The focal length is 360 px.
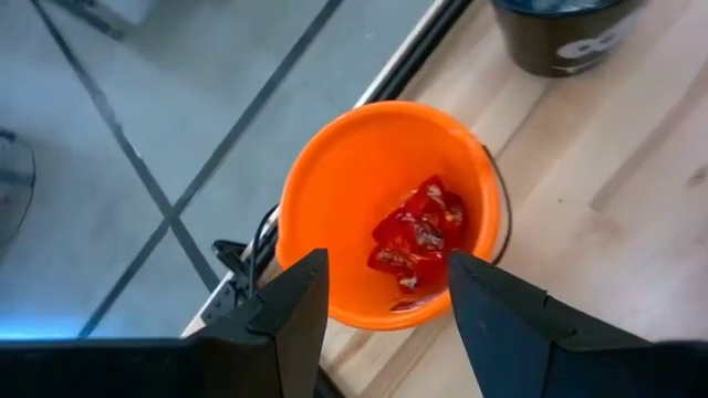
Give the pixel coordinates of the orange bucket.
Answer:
(332, 209)

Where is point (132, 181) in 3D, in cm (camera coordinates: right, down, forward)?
(-126.0, -11.5, 199.2)

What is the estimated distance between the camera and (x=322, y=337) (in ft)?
0.31

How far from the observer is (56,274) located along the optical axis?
2128 millimetres

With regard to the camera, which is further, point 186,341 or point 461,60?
point 461,60

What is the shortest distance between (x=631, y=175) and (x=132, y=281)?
210.7 centimetres

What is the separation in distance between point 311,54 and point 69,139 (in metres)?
1.88

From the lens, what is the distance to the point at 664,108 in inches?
12.21

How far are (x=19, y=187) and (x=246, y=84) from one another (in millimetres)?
2030

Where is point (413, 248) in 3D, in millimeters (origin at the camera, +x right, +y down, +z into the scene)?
(52, 43, 335)

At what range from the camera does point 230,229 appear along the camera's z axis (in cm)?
160.4

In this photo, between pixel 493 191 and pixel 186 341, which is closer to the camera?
pixel 186 341

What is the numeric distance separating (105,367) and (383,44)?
1.58m

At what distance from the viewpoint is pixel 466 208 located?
32.5 centimetres

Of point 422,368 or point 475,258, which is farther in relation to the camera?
point 422,368

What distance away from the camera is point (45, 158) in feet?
7.99

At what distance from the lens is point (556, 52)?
0.30 meters

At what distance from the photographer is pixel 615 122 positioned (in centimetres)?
32.4
